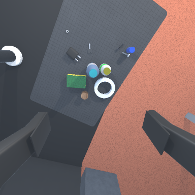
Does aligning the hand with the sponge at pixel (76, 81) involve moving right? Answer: no
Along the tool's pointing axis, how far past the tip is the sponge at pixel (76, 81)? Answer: approximately 42.7 cm
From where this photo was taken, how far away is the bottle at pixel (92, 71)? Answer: approximately 38.7 cm
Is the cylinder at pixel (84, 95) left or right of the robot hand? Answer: left
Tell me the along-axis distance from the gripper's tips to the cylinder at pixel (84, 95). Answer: approximately 42.1 cm
